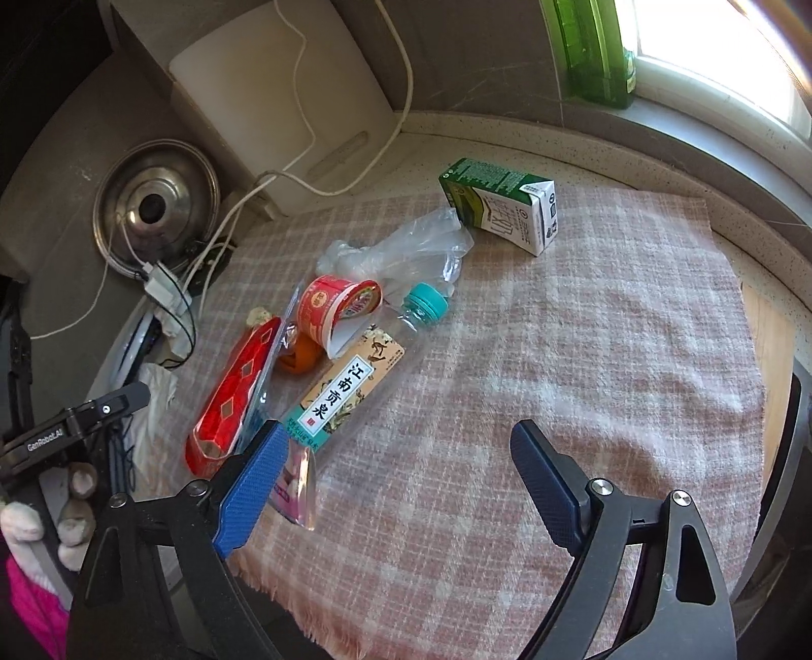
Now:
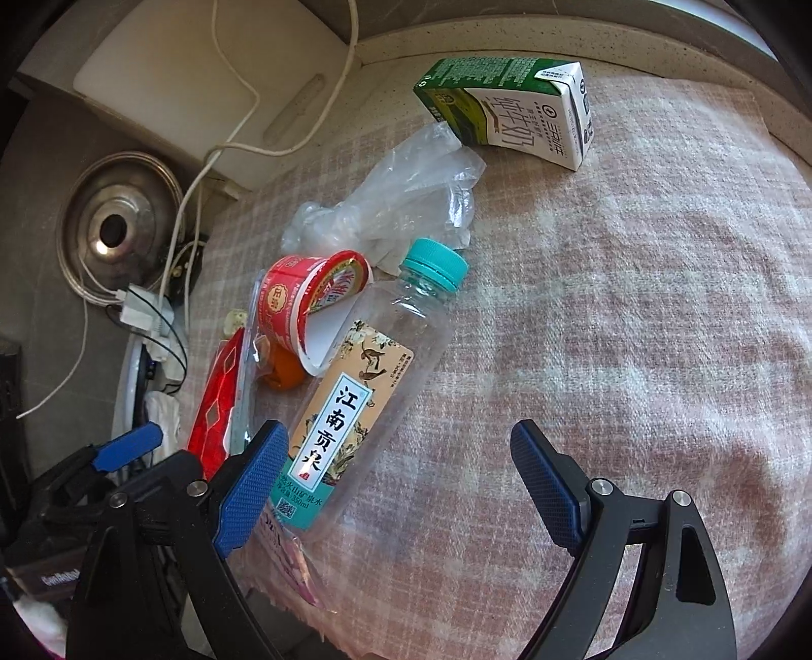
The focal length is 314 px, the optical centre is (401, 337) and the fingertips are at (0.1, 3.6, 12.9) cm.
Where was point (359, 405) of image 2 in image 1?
[363, 377]
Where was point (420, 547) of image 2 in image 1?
[383, 493]
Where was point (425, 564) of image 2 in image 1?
[385, 508]
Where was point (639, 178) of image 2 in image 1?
[579, 265]
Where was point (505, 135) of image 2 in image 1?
[493, 224]
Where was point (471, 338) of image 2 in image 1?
[441, 356]
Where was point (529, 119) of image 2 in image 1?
[511, 216]
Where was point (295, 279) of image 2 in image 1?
[334, 290]
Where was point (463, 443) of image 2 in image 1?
[425, 422]
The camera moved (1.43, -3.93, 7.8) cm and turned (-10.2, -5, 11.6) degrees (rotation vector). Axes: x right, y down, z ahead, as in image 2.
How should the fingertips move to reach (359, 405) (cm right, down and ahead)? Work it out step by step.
Match in image 1: (363, 377)
Lens distortion: small
Without the rotation = (363, 377) rotated by (10.2, 5, -11.6) degrees = (394, 325)
Disparity in y = 325 - 405 = -80 px
Pixels from centre = 325 - 337 = -12 px
Depth = (focal length * move down - pixels from centre * move ahead) / disparity = (314 * (-3.93) - (-12) * 7.8) / (-80) = (-1234.02 - (-93.6)) / (-80) = -1140.42 / (-80) = 14.3 cm
Right of the camera = (x - centre x) * depth / focal length = (359 - 401) * 14.3 / 314 = -1.9 cm
Down from the camera = (y - centre y) * depth / focal length = (405 - 337) * 14.3 / 314 = 3.1 cm
Offset = (right, down, depth) - fingertips = (-1.9, 3.1, 14.3) - (0.1, 3.6, 12.9) = (-2.0, -0.5, 1.4) cm
Would the fingertips close on that exact spot? maybe
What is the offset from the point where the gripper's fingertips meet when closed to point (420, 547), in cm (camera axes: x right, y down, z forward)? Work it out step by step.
Match in image 1: (383, 493)
Lens distortion: too large to triangulate
Depth by eye ~ 14.3 cm
Right of the camera ~ 1.1 cm
Down from the camera ~ 11.4 cm
Offset = (right, down, depth) - fingertips = (1.1, 11.4, 14.3) - (0.1, 3.6, 12.9) = (1.0, 7.8, 1.4) cm
Would the fingertips close on that exact spot? no
